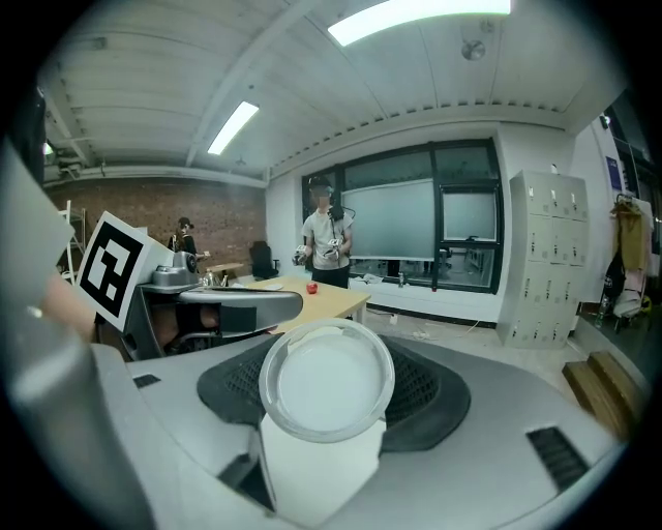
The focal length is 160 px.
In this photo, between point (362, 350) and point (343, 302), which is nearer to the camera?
point (362, 350)

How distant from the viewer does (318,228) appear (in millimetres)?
1419

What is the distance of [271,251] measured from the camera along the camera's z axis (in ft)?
12.100

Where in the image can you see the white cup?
(325, 384)

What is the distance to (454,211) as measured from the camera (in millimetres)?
1780

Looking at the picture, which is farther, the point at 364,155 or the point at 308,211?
the point at 308,211

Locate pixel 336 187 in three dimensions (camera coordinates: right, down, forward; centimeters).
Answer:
(9.9, -138.0, 279.8)

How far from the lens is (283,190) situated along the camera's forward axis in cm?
317.4

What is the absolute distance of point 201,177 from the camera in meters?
2.246

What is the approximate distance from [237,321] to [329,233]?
1.330 m

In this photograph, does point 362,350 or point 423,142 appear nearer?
point 362,350

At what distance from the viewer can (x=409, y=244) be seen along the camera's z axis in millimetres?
2229

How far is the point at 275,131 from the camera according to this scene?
1938 millimetres

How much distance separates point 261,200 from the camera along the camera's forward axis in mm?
3522

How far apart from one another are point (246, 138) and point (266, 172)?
3.993 feet

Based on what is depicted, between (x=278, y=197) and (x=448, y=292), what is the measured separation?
3.691 meters

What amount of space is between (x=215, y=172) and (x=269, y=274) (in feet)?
8.018

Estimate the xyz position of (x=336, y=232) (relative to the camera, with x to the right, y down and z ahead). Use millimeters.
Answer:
(47, -256, 1392)
